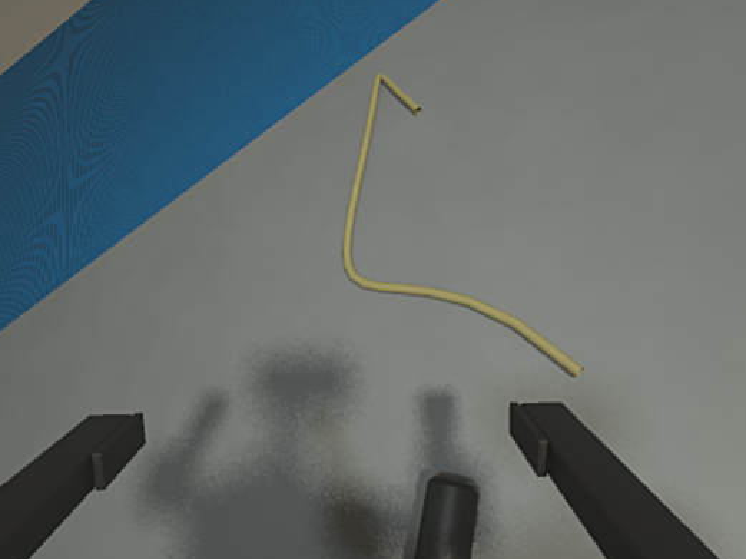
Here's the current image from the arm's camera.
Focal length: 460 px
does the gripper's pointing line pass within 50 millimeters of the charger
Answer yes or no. no
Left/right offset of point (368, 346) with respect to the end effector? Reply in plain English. Measured sideways from the fingers, the position of point (368, 346) is 14 millimeters right.
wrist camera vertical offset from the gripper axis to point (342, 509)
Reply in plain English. In the end effector's frame, point (342, 509)'s up/down displacement from the approach line is 95 millimeters down.
